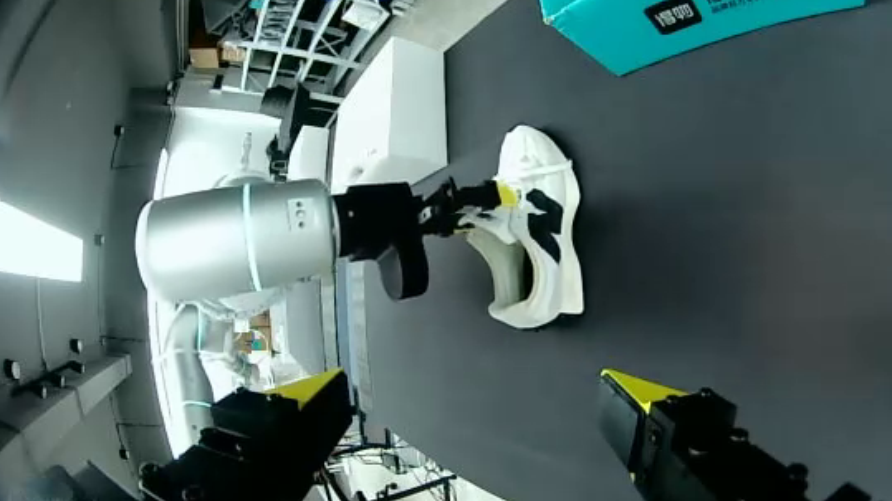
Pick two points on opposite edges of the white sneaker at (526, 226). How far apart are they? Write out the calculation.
Real size ≈ 13.2 cm
Endpoints: (473, 228), (571, 225)
Apparent size = √((571 − 473)² + (228 − 225)²) = 98 px
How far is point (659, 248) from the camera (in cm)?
36.8
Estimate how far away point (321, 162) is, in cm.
154.5
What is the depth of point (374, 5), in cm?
272.3
